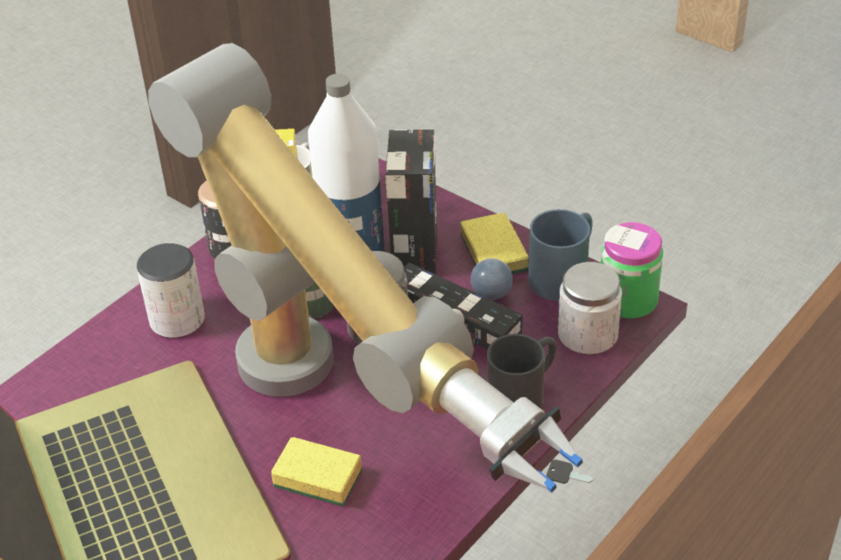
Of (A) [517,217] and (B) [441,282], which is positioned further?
(A) [517,217]

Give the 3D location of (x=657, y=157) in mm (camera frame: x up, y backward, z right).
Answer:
(327, -3620, 630)

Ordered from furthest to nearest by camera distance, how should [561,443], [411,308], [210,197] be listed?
[210,197]
[411,308]
[561,443]

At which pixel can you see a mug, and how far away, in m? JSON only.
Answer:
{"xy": [554, 258], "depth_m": 1.793}

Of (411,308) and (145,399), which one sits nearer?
(411,308)

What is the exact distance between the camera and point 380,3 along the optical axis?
13.935ft

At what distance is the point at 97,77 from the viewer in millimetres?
3992

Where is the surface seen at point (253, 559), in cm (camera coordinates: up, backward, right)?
(-31.4, -153.0, -18.7)

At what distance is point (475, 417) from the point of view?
1481 mm

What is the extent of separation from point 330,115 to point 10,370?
167.6 cm

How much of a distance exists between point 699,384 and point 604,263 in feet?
4.31

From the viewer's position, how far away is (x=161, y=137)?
3.42 meters

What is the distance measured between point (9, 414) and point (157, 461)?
204mm

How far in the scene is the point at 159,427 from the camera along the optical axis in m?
1.68

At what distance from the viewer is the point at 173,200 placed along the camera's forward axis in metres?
3.55

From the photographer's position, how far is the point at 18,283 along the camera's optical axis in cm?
333.2

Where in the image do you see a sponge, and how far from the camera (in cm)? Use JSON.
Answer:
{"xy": [317, 472], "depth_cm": 159.9}

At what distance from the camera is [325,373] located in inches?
68.54

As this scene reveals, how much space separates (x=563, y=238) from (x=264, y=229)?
0.47 m
